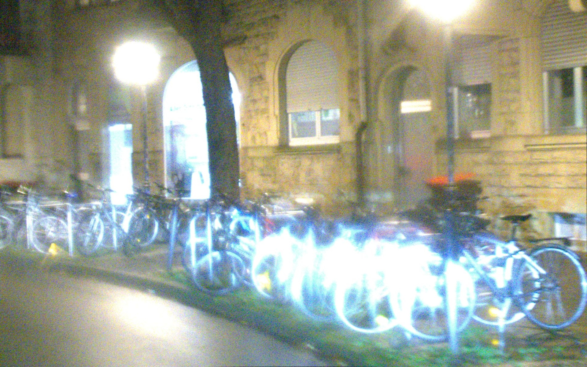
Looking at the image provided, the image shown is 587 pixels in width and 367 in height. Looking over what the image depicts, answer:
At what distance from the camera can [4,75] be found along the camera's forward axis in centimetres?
2861

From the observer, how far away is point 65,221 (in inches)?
708

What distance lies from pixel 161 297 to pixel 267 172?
341 inches

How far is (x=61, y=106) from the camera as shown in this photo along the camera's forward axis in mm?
27166

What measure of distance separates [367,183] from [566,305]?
33.8 feet

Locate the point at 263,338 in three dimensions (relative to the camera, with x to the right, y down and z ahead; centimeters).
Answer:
(-27, 152, 1009)

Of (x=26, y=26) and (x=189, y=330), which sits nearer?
(x=189, y=330)

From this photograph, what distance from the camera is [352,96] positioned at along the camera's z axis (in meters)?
19.1

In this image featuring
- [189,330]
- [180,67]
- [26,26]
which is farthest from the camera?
[26,26]

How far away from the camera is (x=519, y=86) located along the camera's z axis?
15680mm

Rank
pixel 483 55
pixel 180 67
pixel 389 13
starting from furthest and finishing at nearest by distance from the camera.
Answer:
pixel 180 67 → pixel 389 13 → pixel 483 55

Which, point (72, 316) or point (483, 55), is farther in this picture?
point (483, 55)

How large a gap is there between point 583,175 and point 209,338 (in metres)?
6.99

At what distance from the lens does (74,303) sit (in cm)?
1227

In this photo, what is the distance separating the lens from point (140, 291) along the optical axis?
13.8 metres

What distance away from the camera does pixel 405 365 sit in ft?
25.3

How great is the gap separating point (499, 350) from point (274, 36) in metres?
13.3

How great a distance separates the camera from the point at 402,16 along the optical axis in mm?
18206

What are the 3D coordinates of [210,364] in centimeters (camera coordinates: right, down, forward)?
(-66, 148, 846)

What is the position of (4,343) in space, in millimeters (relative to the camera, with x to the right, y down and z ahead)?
(-2556, 1448, 9338)

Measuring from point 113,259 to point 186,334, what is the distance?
8073mm

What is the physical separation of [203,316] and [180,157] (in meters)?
13.1

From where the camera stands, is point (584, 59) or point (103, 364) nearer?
point (103, 364)
